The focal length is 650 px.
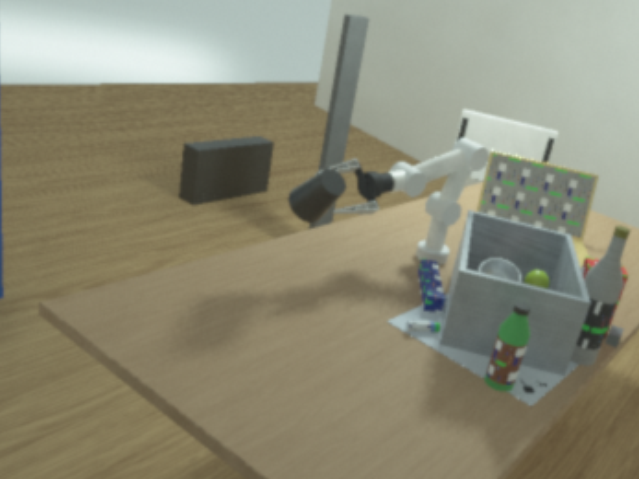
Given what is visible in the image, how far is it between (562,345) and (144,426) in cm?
125.3

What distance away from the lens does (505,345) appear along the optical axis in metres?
1.154

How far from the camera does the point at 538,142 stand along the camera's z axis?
2.712 m

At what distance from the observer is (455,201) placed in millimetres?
1629

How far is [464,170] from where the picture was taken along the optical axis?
1605 mm

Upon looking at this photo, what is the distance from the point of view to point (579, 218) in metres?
1.987

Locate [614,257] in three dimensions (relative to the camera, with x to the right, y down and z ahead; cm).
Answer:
(58.8, 3.6, 123.7)

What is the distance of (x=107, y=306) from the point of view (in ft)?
4.189

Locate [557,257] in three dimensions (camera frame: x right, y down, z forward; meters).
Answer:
(0.588, 0.044, 1.554)

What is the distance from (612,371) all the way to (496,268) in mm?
1475

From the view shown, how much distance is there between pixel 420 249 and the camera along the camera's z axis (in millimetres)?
1677

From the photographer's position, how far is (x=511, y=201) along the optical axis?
2.019 m

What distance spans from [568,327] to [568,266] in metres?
0.242

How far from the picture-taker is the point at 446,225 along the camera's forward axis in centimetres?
163.3

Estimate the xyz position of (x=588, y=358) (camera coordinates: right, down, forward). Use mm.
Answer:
(562, 250, 1305)

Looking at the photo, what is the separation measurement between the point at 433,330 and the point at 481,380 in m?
0.165

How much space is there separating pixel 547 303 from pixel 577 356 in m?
0.181
